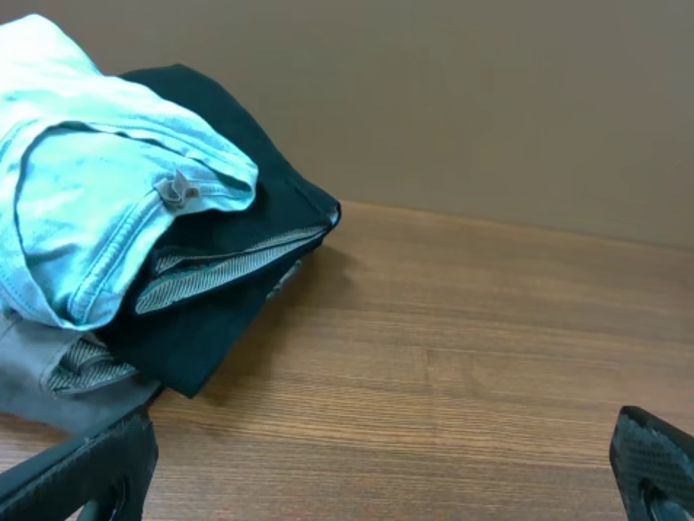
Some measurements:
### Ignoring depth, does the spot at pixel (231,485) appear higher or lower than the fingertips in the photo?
Lower.

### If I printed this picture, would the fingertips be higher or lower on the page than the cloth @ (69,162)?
Lower.

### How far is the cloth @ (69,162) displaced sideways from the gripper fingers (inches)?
Left by 5.6in.

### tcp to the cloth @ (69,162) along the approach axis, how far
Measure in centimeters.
Roughly 13.5cm.

